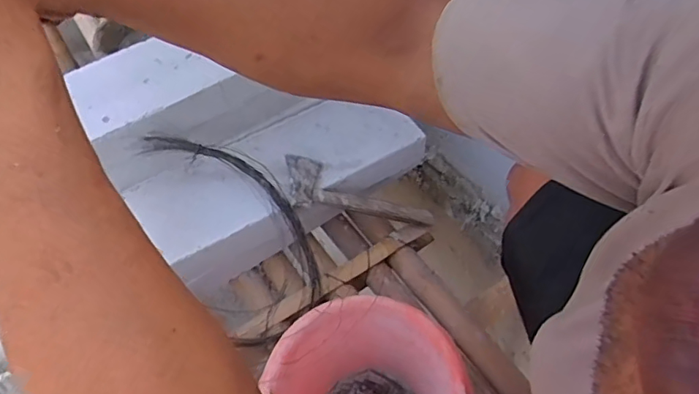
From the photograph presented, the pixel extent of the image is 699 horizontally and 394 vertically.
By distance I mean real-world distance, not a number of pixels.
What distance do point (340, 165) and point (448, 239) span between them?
1.580ft

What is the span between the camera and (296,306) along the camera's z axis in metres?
1.003

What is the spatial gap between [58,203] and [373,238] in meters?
0.942

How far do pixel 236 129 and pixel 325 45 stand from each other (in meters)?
0.710

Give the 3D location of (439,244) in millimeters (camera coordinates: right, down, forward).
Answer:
(242, 126, 1397)

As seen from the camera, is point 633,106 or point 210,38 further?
point 210,38

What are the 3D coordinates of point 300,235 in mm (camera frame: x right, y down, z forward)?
(-91, 71, 964)

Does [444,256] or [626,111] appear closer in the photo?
[626,111]

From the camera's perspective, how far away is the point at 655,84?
23.7cm

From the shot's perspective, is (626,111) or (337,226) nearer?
(626,111)

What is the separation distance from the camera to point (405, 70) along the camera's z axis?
1.174 feet

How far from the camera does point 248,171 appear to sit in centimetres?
95.7

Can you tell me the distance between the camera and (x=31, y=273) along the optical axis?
0.674ft

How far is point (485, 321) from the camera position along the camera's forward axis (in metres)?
1.081

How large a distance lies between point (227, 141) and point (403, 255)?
1.387ft

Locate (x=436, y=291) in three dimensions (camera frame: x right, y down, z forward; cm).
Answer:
(17.4, 18.7, 104.2)

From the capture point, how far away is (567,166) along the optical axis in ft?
1.011

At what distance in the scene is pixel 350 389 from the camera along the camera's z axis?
89.7cm

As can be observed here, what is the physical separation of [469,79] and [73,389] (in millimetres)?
255

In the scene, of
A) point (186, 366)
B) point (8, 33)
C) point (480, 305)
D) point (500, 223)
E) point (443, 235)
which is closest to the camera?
point (8, 33)

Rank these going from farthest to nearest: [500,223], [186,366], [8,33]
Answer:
[500,223] → [186,366] → [8,33]

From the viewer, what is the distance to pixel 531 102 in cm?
29.1

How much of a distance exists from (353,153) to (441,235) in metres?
0.442
